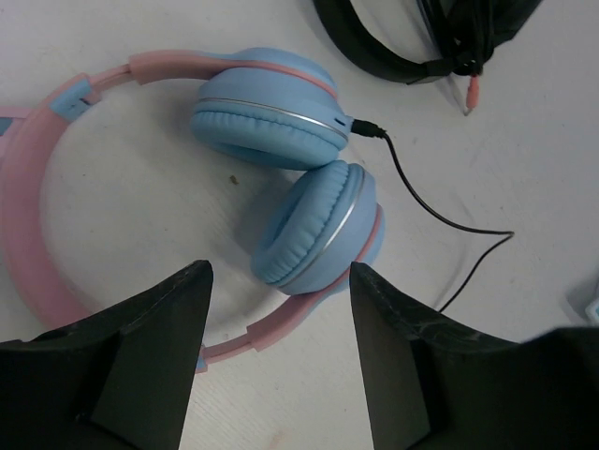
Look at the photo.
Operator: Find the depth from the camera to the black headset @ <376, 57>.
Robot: 254 mm.
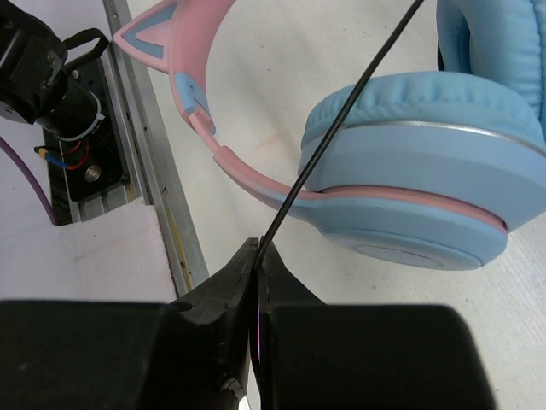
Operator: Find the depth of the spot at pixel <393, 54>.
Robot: 341 mm.
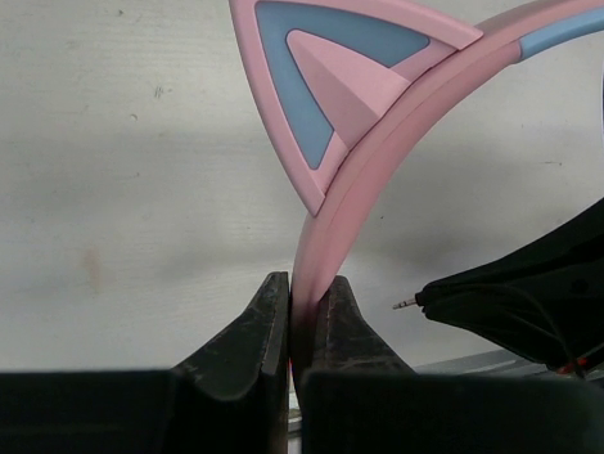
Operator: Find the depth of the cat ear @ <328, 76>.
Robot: 104 mm.
